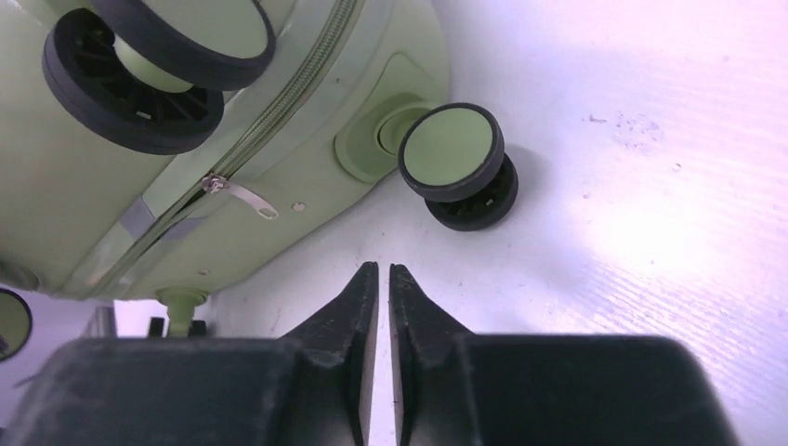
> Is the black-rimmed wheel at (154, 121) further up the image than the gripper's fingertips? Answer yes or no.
Yes.
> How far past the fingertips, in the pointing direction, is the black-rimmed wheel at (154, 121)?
Approx. 1.7 inches.
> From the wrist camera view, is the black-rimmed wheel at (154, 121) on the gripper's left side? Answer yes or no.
Yes
